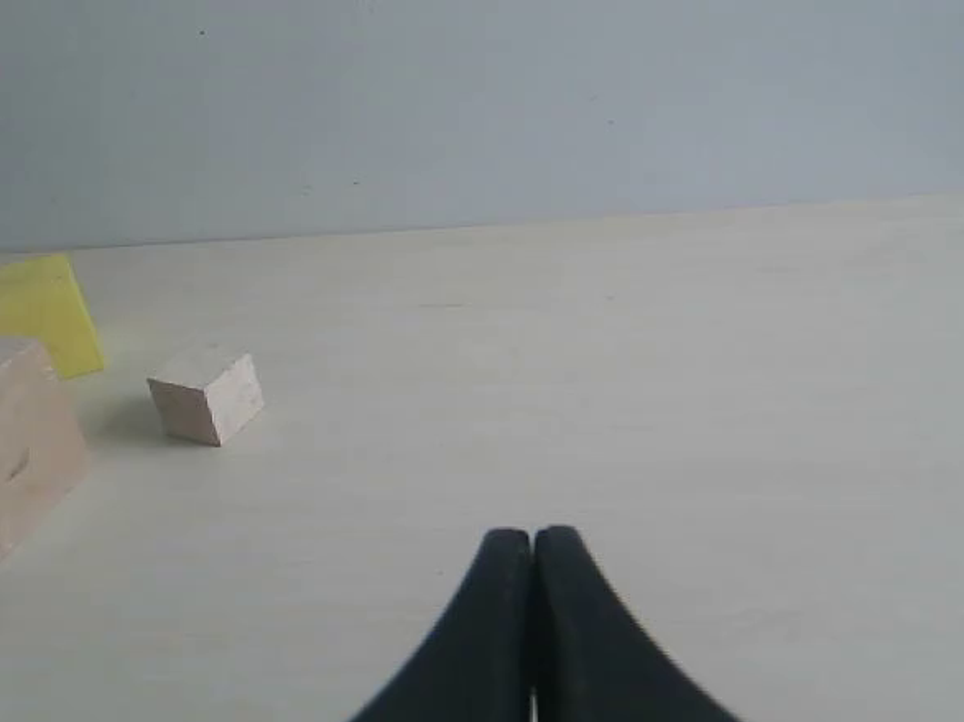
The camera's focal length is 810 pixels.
TCP to the tiny pale wood cube at (204, 390) along tool axis (inches)	11.5
lateral move to align with the tiny pale wood cube at (204, 390) (inches; positive means right)	-6.4
